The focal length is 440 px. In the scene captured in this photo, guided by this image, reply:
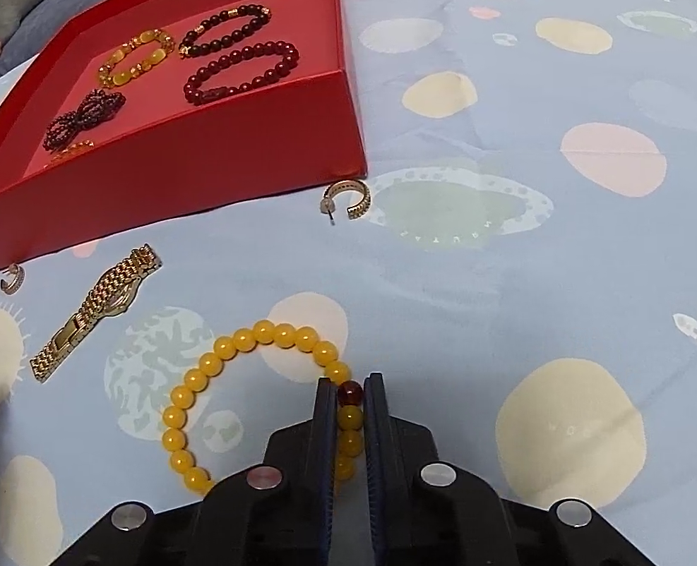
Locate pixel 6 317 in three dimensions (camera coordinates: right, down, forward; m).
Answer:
(-0.179, 0.018, 0.177)

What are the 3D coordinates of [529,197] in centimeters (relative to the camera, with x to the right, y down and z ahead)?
(6.6, -3.1, 14.9)

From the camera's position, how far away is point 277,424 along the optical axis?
127mm

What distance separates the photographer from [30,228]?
0.560 ft

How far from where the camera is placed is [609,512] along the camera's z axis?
3.68 inches

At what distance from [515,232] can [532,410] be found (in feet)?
0.203

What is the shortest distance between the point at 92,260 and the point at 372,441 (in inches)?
6.28

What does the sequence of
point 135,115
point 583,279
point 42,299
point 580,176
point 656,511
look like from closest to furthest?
point 656,511
point 583,279
point 580,176
point 42,299
point 135,115

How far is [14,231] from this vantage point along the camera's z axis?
0.559 feet

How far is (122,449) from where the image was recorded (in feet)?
0.431

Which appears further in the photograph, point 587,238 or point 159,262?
point 159,262

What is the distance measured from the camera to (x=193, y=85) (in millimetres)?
230

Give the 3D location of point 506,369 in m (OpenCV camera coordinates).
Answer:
(0.047, 0.025, 0.122)

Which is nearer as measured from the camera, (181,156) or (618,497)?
(618,497)

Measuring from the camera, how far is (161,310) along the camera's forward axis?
0.157 meters

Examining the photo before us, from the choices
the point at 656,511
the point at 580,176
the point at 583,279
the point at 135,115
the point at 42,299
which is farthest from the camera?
the point at 135,115

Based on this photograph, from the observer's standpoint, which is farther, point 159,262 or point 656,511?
point 159,262

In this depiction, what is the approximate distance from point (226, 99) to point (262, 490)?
11.6 cm

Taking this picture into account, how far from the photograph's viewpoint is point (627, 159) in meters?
0.150

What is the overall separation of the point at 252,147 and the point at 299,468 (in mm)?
112

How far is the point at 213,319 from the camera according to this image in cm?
15.0

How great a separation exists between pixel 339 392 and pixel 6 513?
6.19 inches

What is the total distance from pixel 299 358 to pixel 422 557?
0.081 meters
